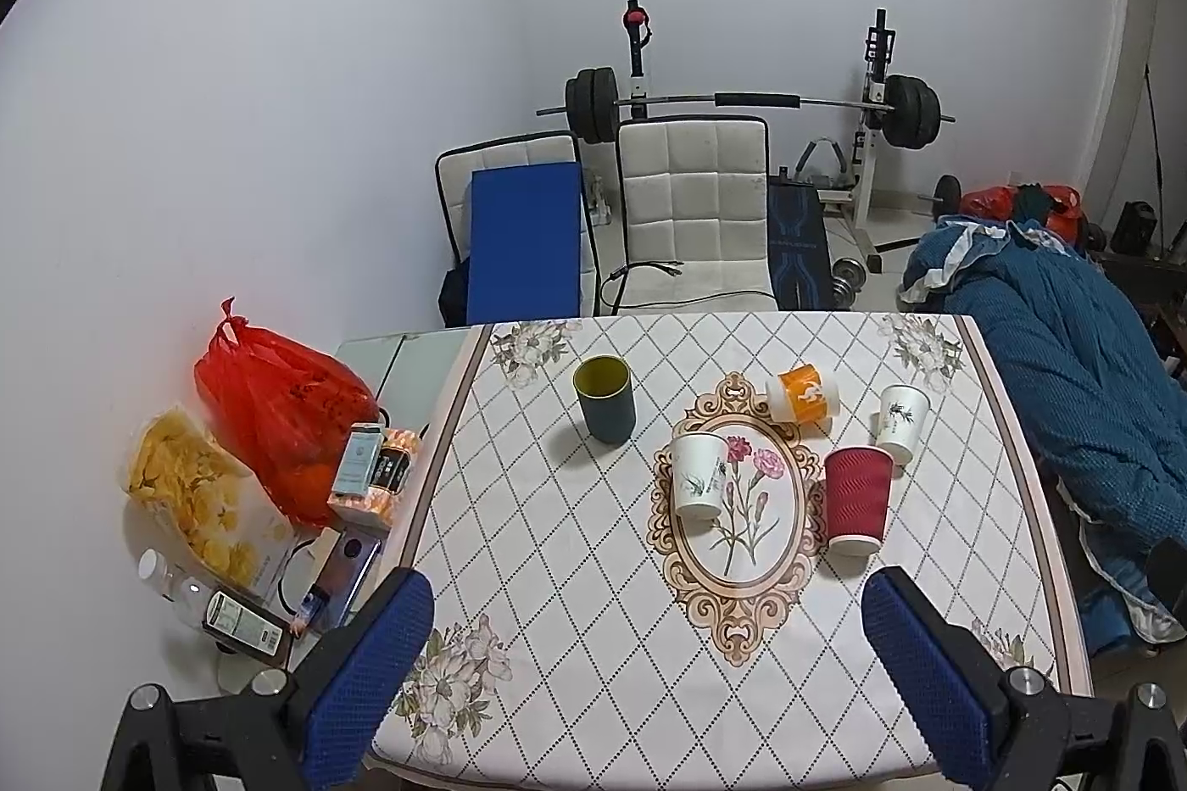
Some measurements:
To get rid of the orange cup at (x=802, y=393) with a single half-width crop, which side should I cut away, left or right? right
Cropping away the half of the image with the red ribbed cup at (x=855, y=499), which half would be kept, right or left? left
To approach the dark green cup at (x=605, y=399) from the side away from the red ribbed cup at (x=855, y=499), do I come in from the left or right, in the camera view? left
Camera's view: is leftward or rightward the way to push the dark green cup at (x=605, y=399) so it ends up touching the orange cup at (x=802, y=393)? rightward
